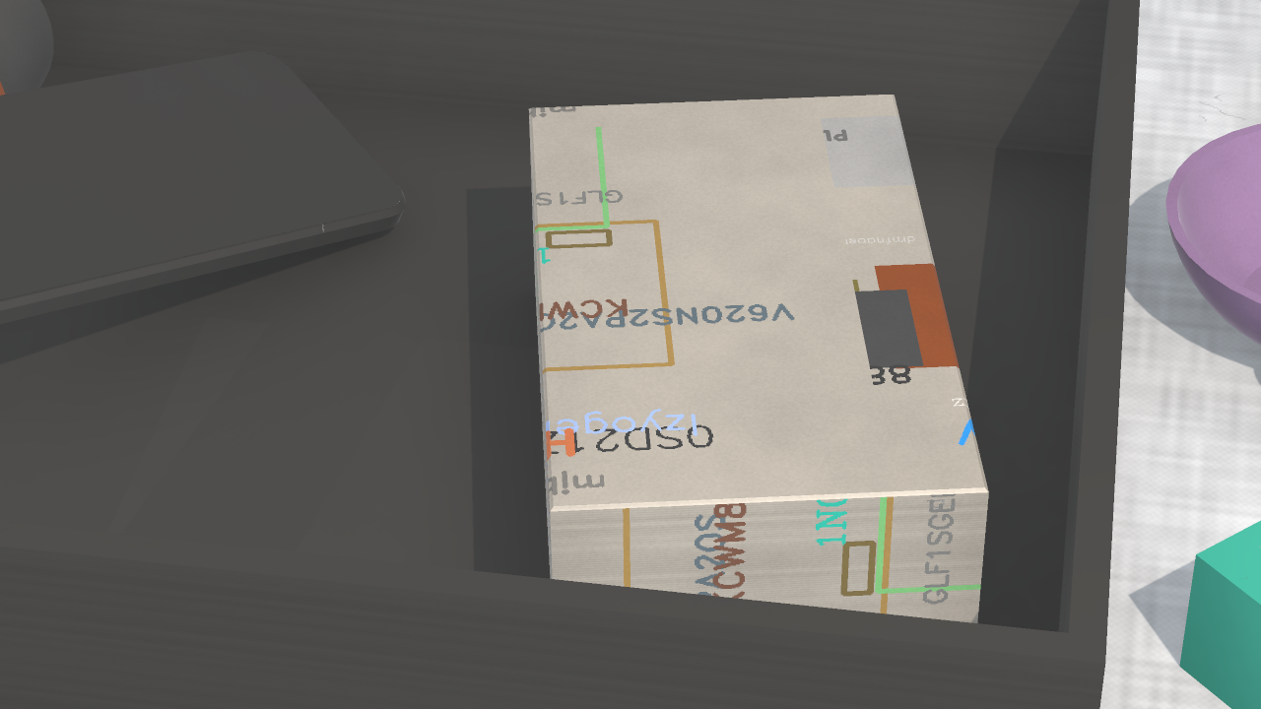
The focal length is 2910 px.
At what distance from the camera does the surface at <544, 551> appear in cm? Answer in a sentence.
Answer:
Looking through the camera, the surface at <544, 551> is about 71.7cm away.
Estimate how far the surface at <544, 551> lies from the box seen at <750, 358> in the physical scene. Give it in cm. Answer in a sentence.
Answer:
In the real scene, the box seen at <750, 358> and the surface at <544, 551> are separated by 7.8cm, point to point.
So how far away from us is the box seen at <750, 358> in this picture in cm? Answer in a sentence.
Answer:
In camera coordinates, the box seen at <750, 358> has a depth of 68.1cm.
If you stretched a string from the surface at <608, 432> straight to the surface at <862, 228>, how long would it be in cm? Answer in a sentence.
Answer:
The real-world distance between the surface at <608, 432> and the surface at <862, 228> is approximately 10.1cm.
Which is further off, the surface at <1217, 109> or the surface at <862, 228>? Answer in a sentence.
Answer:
Ranking the surface at <1217, 109> and the surface at <862, 228> by depth, the farther comes out as the surface at <1217, 109>.
